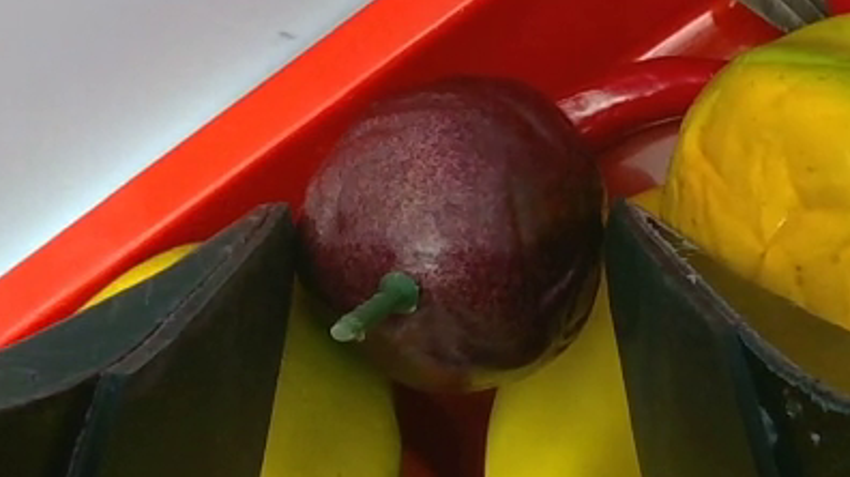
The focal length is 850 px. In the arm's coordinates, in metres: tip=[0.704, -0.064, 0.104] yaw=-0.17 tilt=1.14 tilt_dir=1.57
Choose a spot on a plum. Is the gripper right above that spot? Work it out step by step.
Plum: at (453, 209)
Going straight down, the gripper lands at: (447, 222)
Error right in the picture ~ 0.009 m
Error up in the picture ~ 0.000 m
Picture right, in the arm's axes = (cos(yaw), sin(yaw)) = (cos(-0.17), sin(-0.17)) = (0.986, -0.169)
Picture up, in the arm's axes = (-sin(yaw), cos(yaw)) = (0.169, 0.986)
Move = error right * picture right + error up * picture up = 0.009 * (0.986, -0.169) + 0.000 * (0.169, 0.986) = (0.009, -0.002) m
Target = tip + move = (0.704, -0.064) + (0.009, -0.002) = (0.713, -0.066) m
Distance to move = sqrt(0.009**2 + (-0.002)**2) = 0.009 m
Lined up (within 0.02 m)? 0.009 < 0.02, so yes
